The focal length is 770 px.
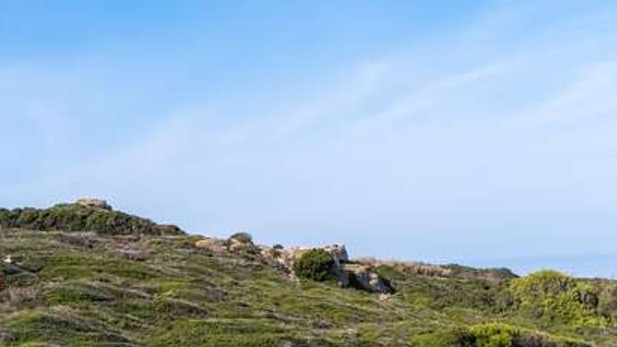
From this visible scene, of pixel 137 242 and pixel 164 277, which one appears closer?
pixel 164 277

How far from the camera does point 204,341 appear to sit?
33.9 meters

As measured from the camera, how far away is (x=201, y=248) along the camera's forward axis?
7657 centimetres

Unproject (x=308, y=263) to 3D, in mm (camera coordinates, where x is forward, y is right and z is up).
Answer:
(70877, -38, -8220)

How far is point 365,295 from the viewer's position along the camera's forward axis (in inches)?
2643

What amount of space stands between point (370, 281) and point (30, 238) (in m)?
31.5

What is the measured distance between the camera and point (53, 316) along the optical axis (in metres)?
35.4

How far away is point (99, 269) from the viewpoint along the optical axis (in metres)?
51.8

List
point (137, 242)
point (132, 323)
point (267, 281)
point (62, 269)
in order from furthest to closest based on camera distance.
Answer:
point (137, 242) → point (267, 281) → point (62, 269) → point (132, 323)

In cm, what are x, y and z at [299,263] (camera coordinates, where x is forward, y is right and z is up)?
(7175, -87, -833)

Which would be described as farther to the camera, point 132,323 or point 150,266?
point 150,266

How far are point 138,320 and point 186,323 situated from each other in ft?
9.68

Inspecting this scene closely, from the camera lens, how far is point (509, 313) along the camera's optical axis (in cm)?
7343

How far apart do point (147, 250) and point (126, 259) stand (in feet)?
28.9

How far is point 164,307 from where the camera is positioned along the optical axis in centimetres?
4168

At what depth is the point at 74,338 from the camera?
32.7 meters

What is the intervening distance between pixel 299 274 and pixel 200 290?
22578 mm

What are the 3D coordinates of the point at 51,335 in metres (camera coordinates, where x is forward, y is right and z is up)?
(32.53, -10.99, -6.96)

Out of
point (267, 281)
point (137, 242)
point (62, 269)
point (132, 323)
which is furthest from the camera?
point (137, 242)

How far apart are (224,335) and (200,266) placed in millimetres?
28277

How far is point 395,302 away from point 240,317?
82.1 ft

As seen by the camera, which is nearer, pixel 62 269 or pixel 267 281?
pixel 62 269

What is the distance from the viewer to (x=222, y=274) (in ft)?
203
